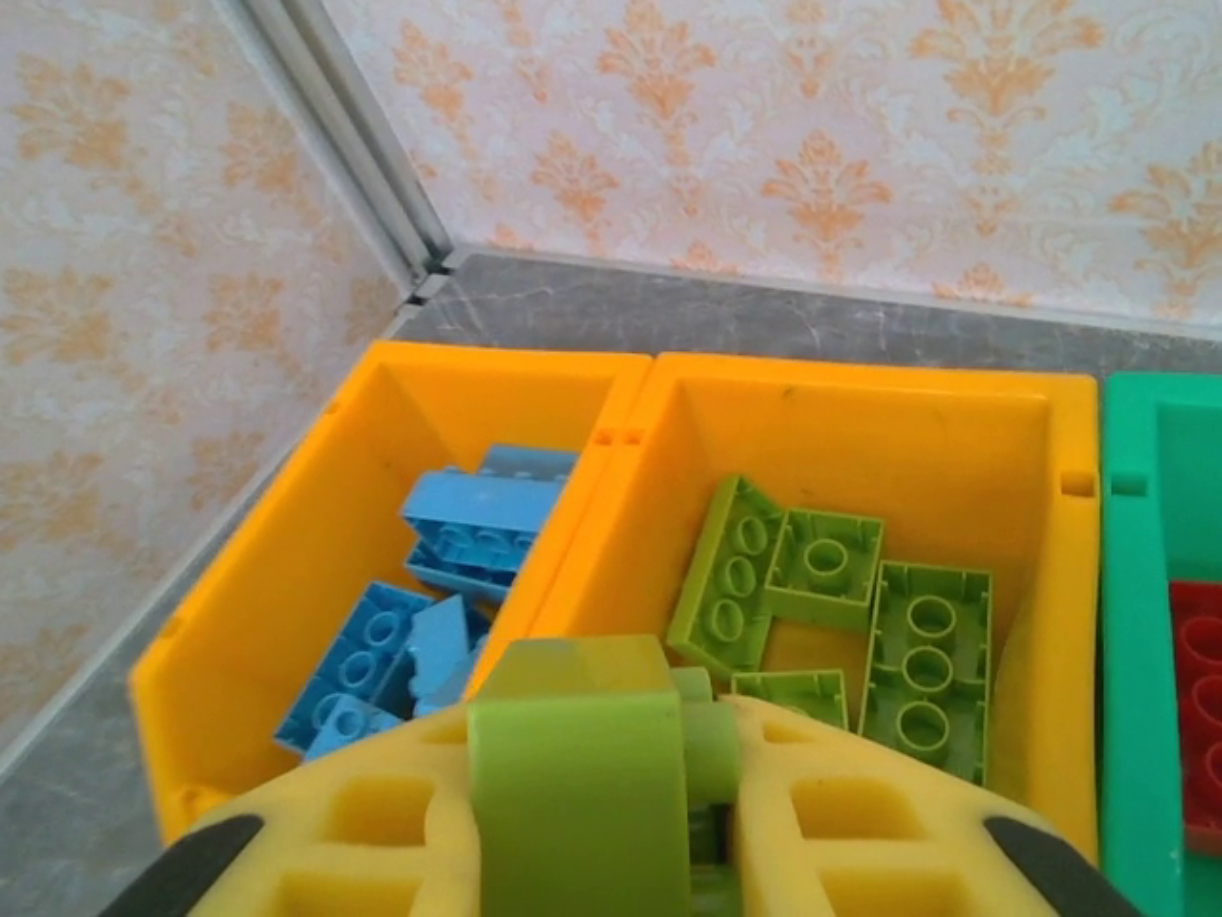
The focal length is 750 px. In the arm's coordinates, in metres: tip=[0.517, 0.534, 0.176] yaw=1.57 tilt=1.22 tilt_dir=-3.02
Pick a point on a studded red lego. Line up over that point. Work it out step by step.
Studded red lego: at (1194, 600)
Where the gripper would land: (621, 733)
Offset right in the picture ≈ 0.119 m
Offset up in the picture ≈ 0.066 m
Picture right, in the arm's axes = (cos(yaw), sin(yaw)) = (cos(1.57), sin(1.57)) = (0.001, 1.000)
Picture up, in the arm's axes = (-sin(yaw), cos(yaw)) = (-1.000, 0.001)
Move = offset right · picture right + offset up · picture up = 0.119 · (0.001, 1.000) + 0.066 · (-1.000, 0.001) = (-0.066, 0.119) m
Goal = tip + move = (0.517, 0.534) + (-0.066, 0.119) = (0.451, 0.653) m
Length of the move = √((-0.066)² + 0.119²) = 0.136 m
Lined up to begin with (within 0.02 m)? 0.136 ≥ 0.02, so no
